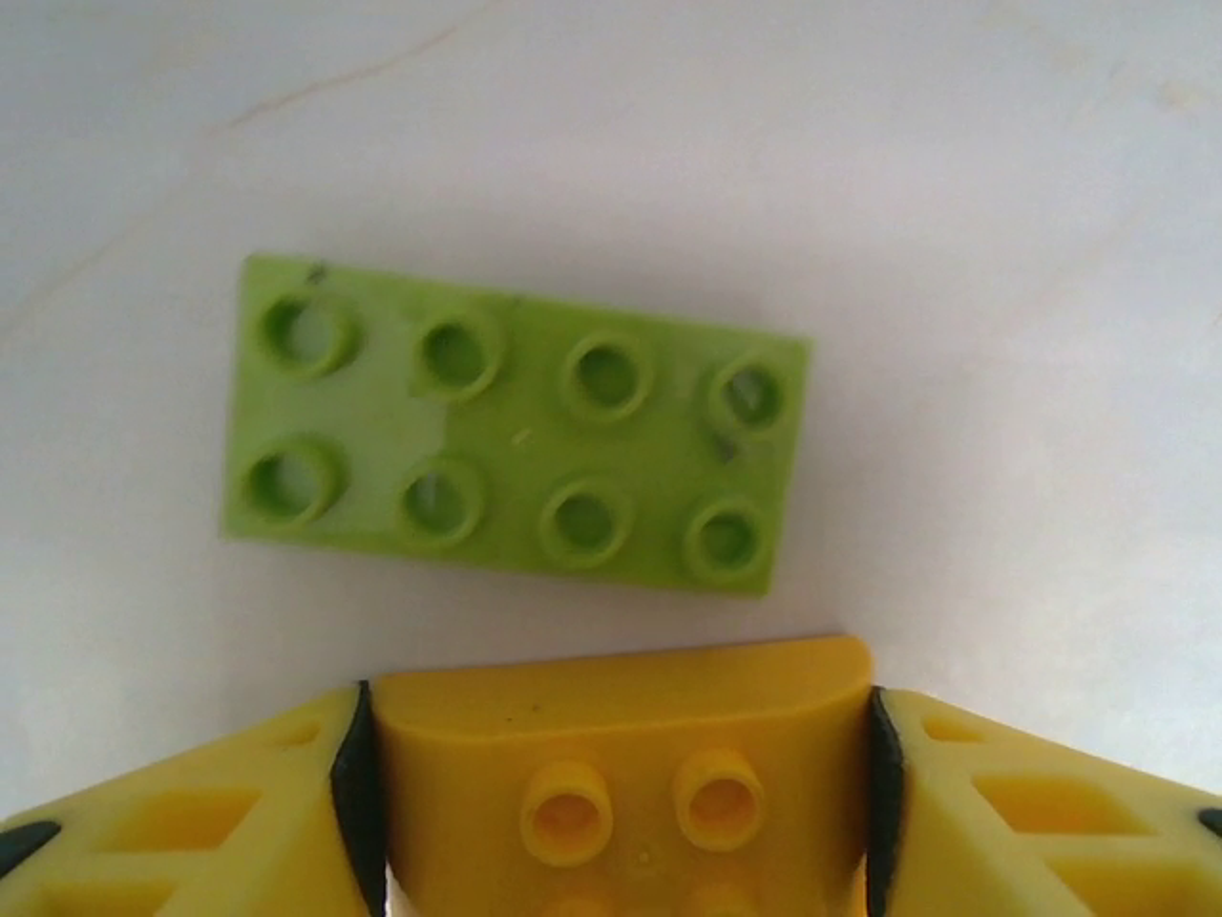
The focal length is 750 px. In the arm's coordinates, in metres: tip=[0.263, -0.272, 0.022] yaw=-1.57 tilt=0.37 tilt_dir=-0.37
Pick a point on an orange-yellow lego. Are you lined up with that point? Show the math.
Orange-yellow lego: pixel (623, 776)
Going straight down, the gripper lands at: (624, 737)
Offset right in the picture ≈ -0.002 m
Offset up in the picture ≈ 0.004 m
Picture right, in the arm's axes = (cos(yaw), sin(yaw)) = (cos(-1.57), sin(-1.57)) = (0.001, -1.000)
Picture up, in the arm's axes = (-sin(yaw), cos(yaw)) = (1.000, 0.001)
Move = offset right · picture right + offset up · picture up = -0.002 · (0.001, -1.000) + 0.004 · (1.000, 0.001) = (0.004, 0.002) m
New position = tip + move = (0.263, -0.272) + (0.004, 0.002) = (0.267, -0.270) m
Length of the move = √(0.004² + 0.002²) = 0.004 m
Lined up (within 0.02 m)? 0.004 < 0.02, so yes
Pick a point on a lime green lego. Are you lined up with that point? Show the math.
Lime green lego: pixel (512, 449)
Going straight down, the gripper lands at: (624, 737)
Offset right in the picture ≈ -0.013 m
Offset up in the picture ≈ 0.037 m
Picture right, in the arm's axes = (cos(yaw), sin(yaw)) = (cos(-1.57), sin(-1.57)) = (0.001, -1.000)
Picture up, in the arm's axes = (-sin(yaw), cos(yaw)) = (1.000, 0.001)
Move = offset right · picture right + offset up · picture up = -0.013 · (0.001, -1.000) + 0.037 · (1.000, 0.001) = (0.037, 0.013) m
New position = tip + move = (0.263, -0.272) + (0.037, 0.013) = (0.300, -0.259) m
Length of the move = √(0.037² + 0.013²) = 0.039 m
Lined up (within 0.02 m)? 0.039 ≥ 0.02, so no
